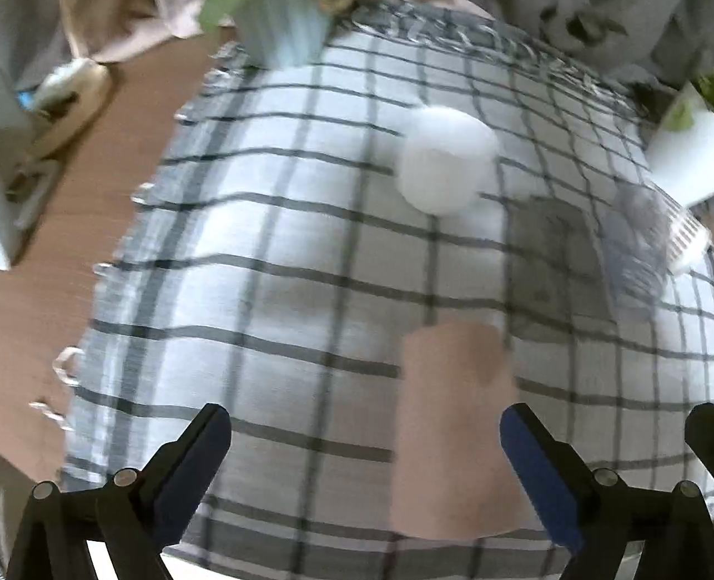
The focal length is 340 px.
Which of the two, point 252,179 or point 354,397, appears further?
point 252,179

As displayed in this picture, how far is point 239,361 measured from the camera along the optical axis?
8.05 inches

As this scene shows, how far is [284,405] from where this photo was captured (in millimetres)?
196

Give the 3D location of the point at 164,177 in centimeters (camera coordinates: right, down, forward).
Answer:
(-17.0, -10.1, 25.6)

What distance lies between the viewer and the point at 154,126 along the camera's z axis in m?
0.291

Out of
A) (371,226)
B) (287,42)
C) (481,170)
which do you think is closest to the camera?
(481,170)

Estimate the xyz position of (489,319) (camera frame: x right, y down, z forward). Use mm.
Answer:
(93, 20, 226)

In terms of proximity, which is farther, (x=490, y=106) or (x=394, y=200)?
(x=490, y=106)

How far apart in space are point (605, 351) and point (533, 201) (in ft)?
0.468

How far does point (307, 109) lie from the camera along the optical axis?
29.4 centimetres

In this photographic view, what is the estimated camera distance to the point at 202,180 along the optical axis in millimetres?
255

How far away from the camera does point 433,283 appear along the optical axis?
233 millimetres

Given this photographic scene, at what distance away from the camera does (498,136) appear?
0.987 feet

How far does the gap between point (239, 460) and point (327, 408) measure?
6.5 cm

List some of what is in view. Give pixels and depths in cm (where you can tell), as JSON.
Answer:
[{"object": "tan cup", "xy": [453, 429]}, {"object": "checked cloth", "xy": [270, 289], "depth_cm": 22.4}, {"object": "white cup", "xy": [445, 161], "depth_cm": 19.7}]

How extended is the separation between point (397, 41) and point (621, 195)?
334 mm

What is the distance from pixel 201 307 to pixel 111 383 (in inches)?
3.58

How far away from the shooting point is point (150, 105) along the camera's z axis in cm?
30.7
